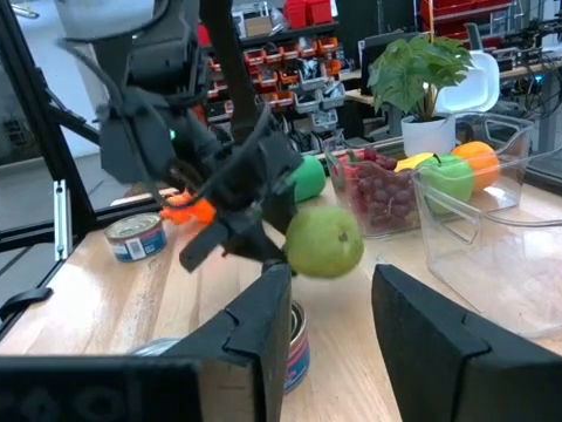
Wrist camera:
The estimated depth of the spot at pixel 300,121 from the camera is 234.4 cm.
The straight-line distance between the spot at pixel 258,194 and the spot at pixel 295,45 is 205.8 cm.
The camera's distance to the spot at pixel 186,94 comes out to 34.2 cm.
From the lens, the spot at pixel 196,157 is about 35.8 cm away.
Depth-wise, of the spot at pixel 258,194 and the spot at pixel 272,389, the nearer is the spot at pixel 272,389.
The spot at pixel 67,249 is at a depth of 65.4 cm.
The distance between the lens and the spot at pixel 295,45 is 219.2 cm.
